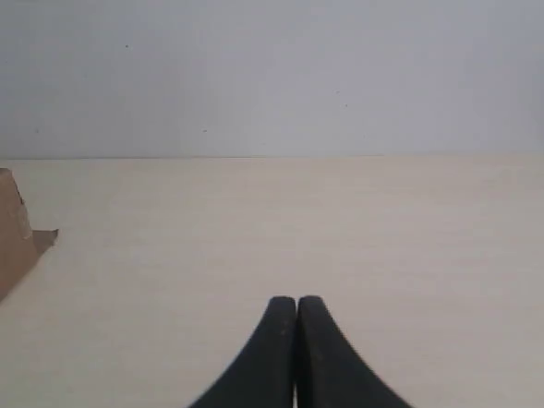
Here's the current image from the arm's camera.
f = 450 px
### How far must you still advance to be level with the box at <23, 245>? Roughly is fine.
31 cm

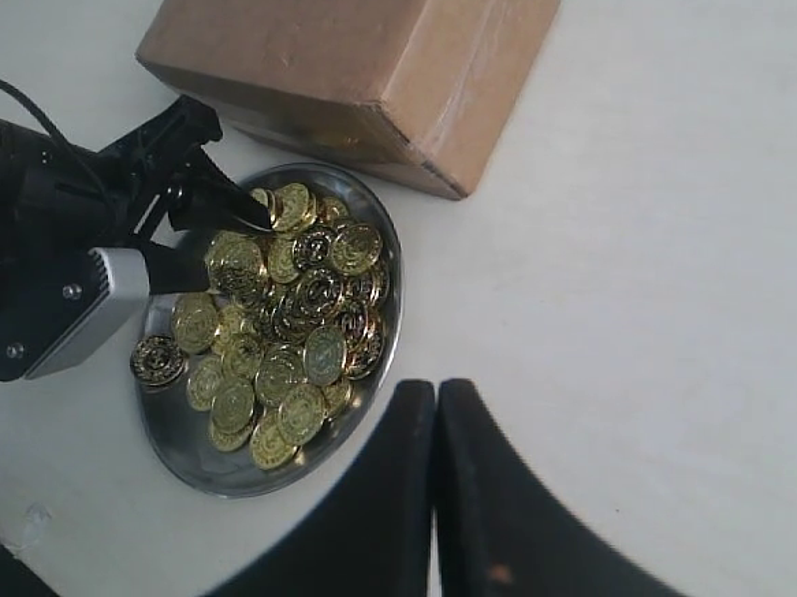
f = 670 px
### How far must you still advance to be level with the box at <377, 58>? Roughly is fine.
21 cm

